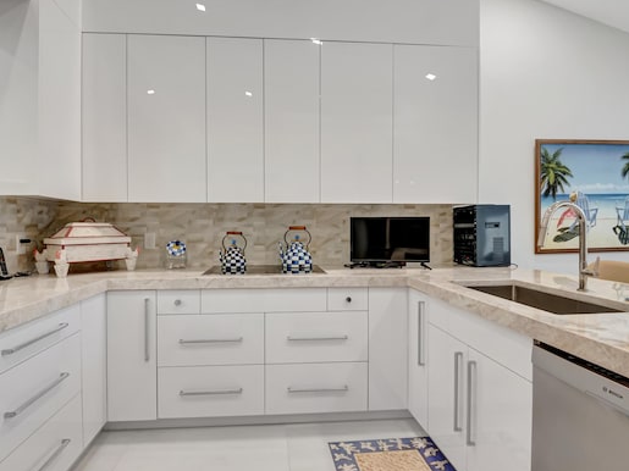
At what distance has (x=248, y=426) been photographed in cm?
215

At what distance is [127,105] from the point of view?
2193 millimetres

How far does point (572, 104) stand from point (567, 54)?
15.2 inches

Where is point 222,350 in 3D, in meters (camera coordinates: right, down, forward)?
(-0.51, 0.63, 2.07)

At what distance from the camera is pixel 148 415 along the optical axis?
202 centimetres

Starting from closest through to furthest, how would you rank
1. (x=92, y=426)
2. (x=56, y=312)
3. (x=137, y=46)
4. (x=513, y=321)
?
(x=513, y=321) → (x=56, y=312) → (x=92, y=426) → (x=137, y=46)

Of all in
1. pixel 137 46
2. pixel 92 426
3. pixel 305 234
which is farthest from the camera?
pixel 305 234

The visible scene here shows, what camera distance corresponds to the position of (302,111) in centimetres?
234

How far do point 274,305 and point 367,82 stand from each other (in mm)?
1487

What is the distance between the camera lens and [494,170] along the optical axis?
2909 mm

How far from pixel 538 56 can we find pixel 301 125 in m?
2.00

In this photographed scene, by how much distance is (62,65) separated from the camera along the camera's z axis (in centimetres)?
196

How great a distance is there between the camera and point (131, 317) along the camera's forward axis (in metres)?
1.99

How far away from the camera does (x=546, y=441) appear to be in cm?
112

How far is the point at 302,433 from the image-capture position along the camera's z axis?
2.10m

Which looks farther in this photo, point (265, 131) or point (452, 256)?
point (452, 256)

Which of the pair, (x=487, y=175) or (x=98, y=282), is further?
(x=487, y=175)

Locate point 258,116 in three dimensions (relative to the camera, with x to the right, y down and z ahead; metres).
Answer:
(-0.35, -0.73, 2.31)

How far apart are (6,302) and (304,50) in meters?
2.01

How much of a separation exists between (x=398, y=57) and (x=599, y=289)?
5.51 feet

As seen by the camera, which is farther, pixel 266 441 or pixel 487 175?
pixel 487 175

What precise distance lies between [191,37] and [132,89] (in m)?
0.47

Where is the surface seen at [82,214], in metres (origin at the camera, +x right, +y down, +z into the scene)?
(-1.59, -0.15, 2.52)
